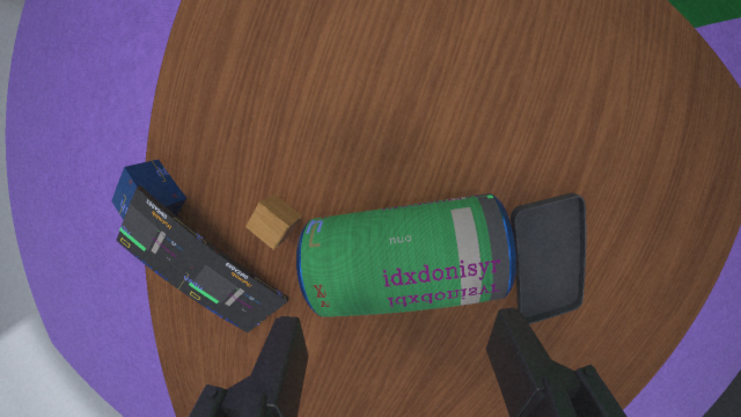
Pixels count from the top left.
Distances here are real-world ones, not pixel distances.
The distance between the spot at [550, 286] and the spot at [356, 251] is 16.9 centimeters.
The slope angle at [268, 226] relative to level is 0 deg.
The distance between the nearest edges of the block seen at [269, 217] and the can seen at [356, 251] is 1.4 centimeters.
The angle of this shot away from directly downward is 18 deg.
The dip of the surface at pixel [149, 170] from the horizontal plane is 90 deg.
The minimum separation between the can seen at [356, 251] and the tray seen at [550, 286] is 1.7 centimeters.
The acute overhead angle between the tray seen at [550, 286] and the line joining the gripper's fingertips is 76 deg.
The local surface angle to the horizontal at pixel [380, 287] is 0 deg.
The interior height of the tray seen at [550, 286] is 0.8 centimeters.
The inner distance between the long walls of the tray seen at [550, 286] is 5.7 centimeters.
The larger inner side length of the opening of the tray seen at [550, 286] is 10.0 centimeters.
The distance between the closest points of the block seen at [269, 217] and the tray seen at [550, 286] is 15.5 centimeters.
